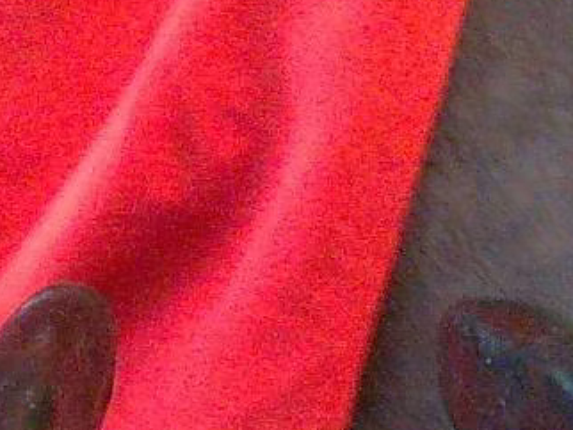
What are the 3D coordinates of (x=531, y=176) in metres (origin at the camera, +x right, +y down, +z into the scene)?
(0.036, -0.005, 0.112)

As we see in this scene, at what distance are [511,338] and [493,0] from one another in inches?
2.02

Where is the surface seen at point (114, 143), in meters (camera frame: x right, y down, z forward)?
(-0.031, -0.013, 0.127)

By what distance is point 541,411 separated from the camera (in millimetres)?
77

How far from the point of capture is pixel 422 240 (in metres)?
0.117

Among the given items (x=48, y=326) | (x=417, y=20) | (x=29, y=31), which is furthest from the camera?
(x=29, y=31)

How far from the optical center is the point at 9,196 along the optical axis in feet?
0.482

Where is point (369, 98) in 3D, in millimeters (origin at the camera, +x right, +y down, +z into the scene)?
(12, -17, 111)

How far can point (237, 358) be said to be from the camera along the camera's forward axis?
0.391 feet

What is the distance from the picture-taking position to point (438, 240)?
11.6 centimetres

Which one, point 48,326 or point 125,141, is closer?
point 48,326

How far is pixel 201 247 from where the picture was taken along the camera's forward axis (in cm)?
12.7

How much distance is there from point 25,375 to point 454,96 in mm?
75

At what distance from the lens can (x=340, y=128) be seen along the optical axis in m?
0.112

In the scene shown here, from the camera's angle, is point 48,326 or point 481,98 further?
point 481,98

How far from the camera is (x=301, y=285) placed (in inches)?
4.57

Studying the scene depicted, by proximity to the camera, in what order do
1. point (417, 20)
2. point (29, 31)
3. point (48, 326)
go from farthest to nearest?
point (29, 31) > point (417, 20) > point (48, 326)

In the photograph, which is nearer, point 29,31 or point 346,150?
point 346,150

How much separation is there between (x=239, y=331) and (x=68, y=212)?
0.137 feet

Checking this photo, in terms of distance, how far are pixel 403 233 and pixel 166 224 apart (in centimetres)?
4.1

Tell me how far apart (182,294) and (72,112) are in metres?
0.045

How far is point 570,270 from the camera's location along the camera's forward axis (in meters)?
0.112

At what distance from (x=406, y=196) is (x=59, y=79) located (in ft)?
0.243
